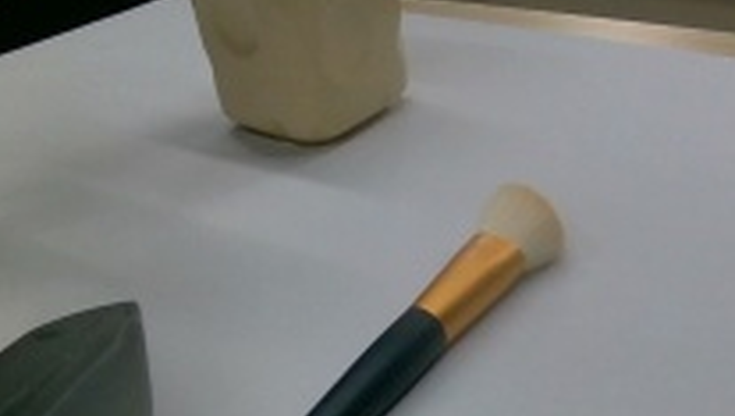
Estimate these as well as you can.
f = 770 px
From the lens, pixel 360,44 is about 0.38 metres away.
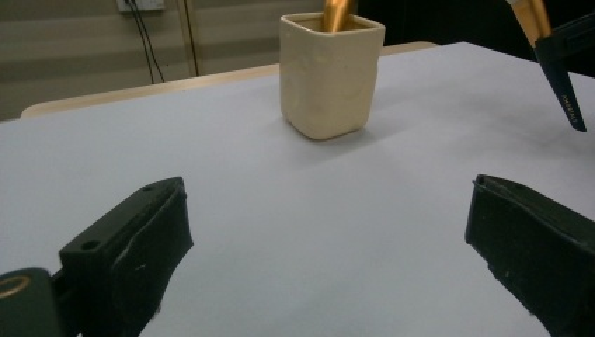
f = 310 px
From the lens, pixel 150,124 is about 0.34 metres away.
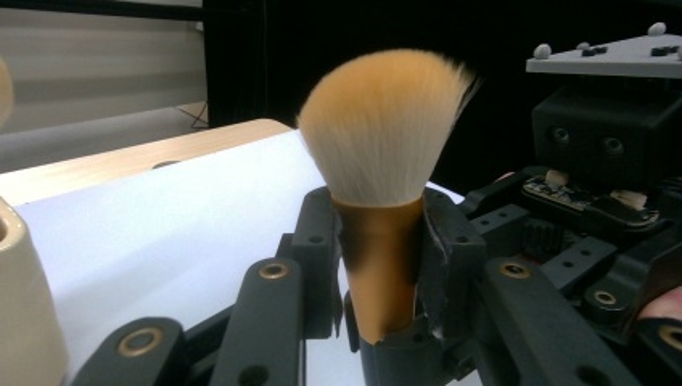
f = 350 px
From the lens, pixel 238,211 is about 0.37 metres away.
